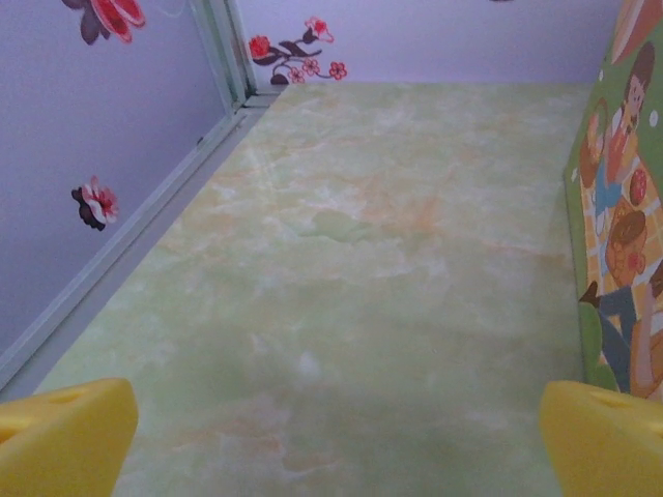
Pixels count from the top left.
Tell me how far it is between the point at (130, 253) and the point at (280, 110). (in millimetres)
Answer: Just about 195 mm.
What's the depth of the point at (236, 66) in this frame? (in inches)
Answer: Close to 17.9 in.
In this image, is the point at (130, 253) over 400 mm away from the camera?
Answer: No
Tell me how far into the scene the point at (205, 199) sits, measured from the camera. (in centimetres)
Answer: The depth is 29.9 cm.
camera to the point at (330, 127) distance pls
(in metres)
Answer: It's roughly 0.352 m from the lens.
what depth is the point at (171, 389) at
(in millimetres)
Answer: I'd say 192 mm.
